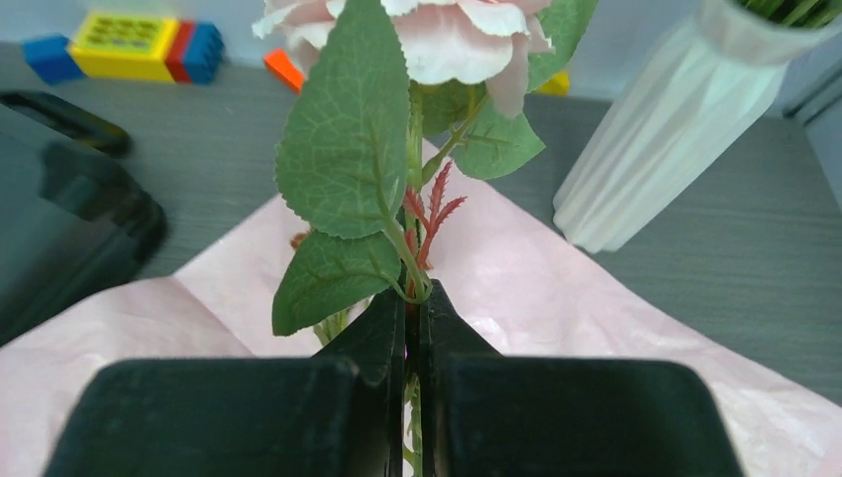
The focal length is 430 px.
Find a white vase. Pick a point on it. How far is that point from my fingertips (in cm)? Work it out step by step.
Where the fingertips would meet: pixel (414, 288), depth ≈ 14.9 cm
White vase: pixel (703, 89), depth ≈ 24.2 cm
Ahead = object depth − fingertip depth = 24.2 − 14.9 = 9.3 cm
Right of the fingertips ≈ 16.3 cm
Down from the fingertips ≈ -10.2 cm
Straight-line distance = √(ahead² + right² + down²) = √(9.3² + 16.3² + (-10.2)²) = 21.4 cm
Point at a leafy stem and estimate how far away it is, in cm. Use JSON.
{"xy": [457, 134], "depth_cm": 13.5}
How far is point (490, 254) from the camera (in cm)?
40.5
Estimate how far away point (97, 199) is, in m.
0.308
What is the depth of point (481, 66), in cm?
10.1
